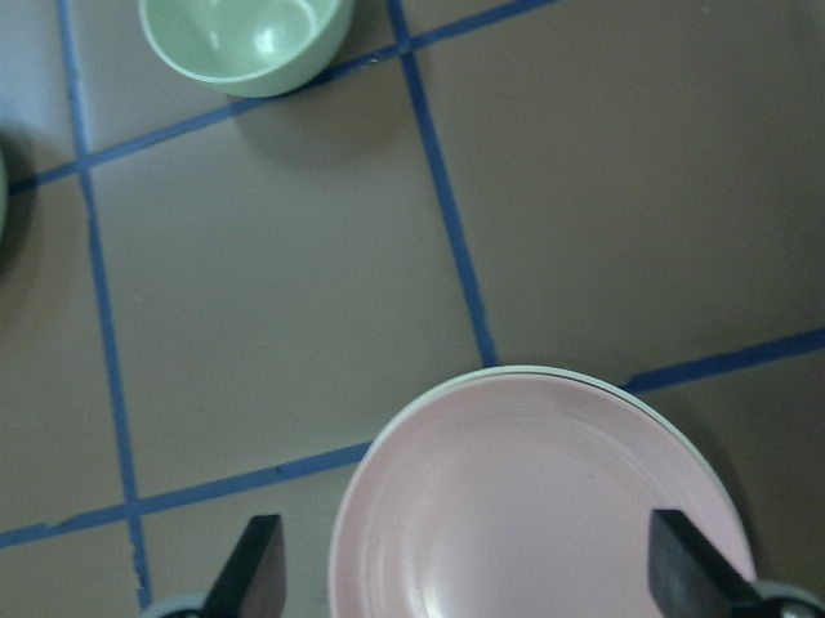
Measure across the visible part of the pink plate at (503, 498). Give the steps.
Physical size ≈ 18.6 cm
Edges: (347, 492), (725, 492)
Size in the image = 725 − 347 = 378 px
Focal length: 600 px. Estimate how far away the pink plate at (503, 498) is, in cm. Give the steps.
Depth = focal length × physical size ÷ size in the image = 600 × 18.6 ÷ 378 = 29.5 cm
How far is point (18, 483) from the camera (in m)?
0.396
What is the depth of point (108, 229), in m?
0.413
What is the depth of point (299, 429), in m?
0.361
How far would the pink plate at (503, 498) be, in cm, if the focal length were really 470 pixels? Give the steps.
Depth = focal length × physical size ÷ size in the image = 470 × 18.6 ÷ 378 = 23.1 cm
